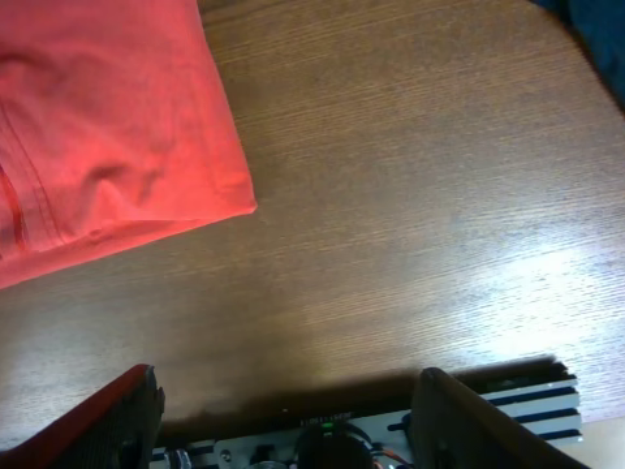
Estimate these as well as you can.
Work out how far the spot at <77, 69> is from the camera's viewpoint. I'd estimate 27.8 cm.
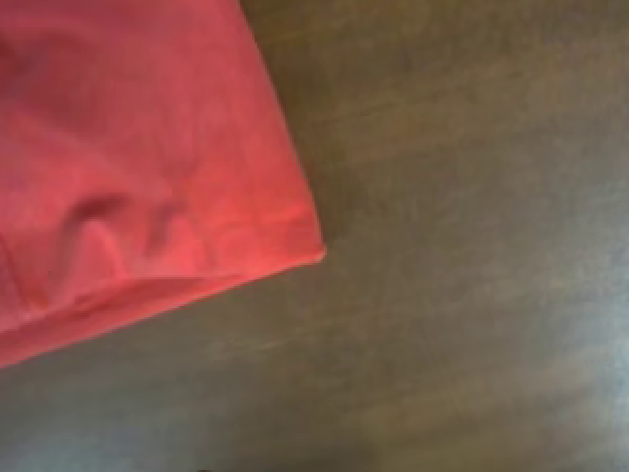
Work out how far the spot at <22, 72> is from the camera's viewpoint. I'd estimate 31.6 cm.
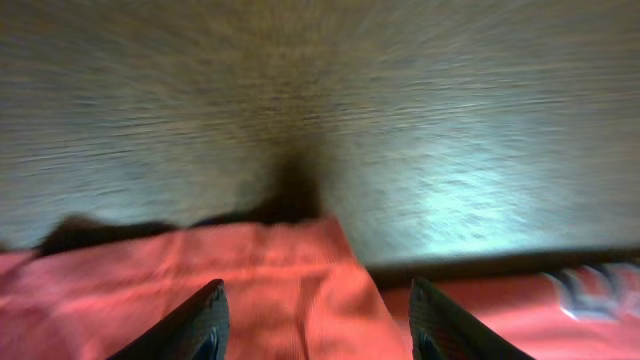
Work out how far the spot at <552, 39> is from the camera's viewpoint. I'd estimate 9.7 cm.
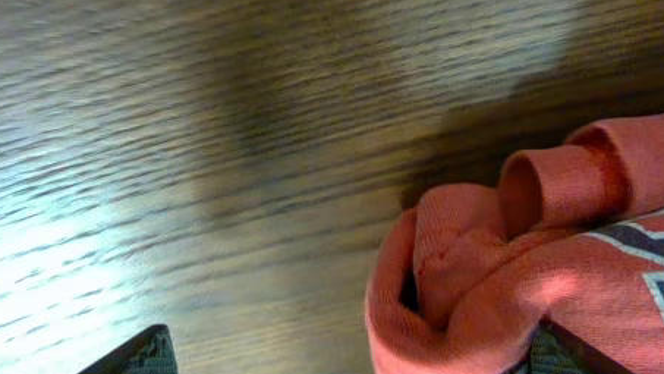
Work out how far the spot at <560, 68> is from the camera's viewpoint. I'd estimate 9.1 cm.
